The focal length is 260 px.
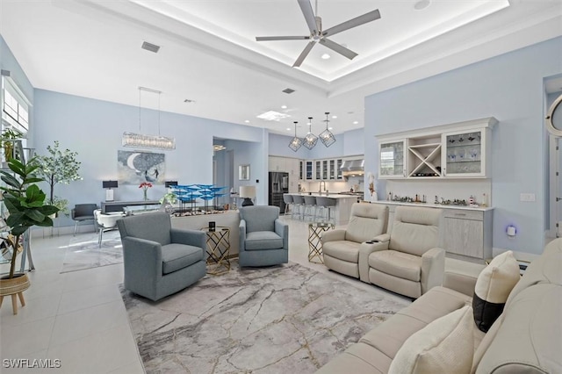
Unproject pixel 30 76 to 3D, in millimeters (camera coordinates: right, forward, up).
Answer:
(-5225, 5367, 2297)

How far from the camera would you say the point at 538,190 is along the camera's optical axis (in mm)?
3986

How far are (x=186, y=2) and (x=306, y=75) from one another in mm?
2695

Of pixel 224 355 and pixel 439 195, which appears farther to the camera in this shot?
pixel 439 195

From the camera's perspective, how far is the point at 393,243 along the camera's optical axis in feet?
11.4

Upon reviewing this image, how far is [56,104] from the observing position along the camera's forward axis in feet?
20.8

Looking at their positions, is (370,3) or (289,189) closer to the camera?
(370,3)

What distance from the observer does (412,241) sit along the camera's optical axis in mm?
3279

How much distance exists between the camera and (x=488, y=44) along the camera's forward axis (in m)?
4.00

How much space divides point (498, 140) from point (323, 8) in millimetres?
3619

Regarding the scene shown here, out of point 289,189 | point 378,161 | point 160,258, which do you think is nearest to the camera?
point 160,258

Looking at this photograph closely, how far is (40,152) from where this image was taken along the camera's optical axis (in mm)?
6113

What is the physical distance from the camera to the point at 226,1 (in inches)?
140

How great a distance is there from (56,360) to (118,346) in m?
0.40

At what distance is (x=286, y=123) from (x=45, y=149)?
6.76 m

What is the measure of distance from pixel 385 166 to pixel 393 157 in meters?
0.25

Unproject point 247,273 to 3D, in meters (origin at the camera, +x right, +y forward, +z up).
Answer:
(-0.49, 3.72, -1.25)

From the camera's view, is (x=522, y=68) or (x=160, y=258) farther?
(x=522, y=68)

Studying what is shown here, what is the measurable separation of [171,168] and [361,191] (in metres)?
6.95

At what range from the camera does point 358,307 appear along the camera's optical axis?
108 inches

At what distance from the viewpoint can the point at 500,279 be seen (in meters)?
1.42

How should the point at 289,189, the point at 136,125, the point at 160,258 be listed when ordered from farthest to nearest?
the point at 289,189, the point at 136,125, the point at 160,258

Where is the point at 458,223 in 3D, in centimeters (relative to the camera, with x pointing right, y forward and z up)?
(305, 441, -62)
